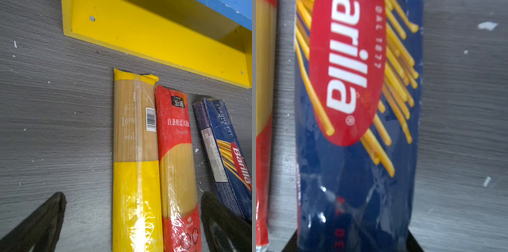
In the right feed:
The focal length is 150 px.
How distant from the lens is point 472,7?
0.13 metres

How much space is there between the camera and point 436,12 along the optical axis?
0.12 meters

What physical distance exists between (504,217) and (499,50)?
127mm

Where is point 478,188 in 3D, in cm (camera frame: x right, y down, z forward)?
(7.8, 4.9, 14.2)

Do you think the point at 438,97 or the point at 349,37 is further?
the point at 438,97

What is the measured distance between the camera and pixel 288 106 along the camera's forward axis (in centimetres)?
11.5

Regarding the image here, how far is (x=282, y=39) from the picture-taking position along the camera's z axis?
10.9cm

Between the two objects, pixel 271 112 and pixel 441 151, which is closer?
pixel 271 112

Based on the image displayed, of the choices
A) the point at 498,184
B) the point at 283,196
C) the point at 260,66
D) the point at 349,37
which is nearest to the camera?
the point at 349,37

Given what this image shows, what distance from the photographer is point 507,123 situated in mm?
140

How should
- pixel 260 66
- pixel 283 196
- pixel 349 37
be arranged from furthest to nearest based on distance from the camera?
pixel 283 196 > pixel 260 66 > pixel 349 37

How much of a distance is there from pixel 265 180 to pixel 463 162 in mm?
165

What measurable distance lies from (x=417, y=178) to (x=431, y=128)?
0.04 m

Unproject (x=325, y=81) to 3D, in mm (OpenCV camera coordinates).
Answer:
(-23, -17, 58)

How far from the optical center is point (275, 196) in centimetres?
12.0

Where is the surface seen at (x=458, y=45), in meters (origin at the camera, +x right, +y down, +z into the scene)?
(0.057, -0.058, 0.129)

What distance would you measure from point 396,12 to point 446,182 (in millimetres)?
124

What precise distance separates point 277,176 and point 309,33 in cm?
11.8

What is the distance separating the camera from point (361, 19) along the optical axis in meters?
0.06

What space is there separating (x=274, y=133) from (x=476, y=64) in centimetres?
17.4

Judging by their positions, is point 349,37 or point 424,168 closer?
point 349,37

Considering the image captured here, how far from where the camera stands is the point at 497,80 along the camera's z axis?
135 mm

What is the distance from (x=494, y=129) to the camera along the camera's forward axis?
139mm
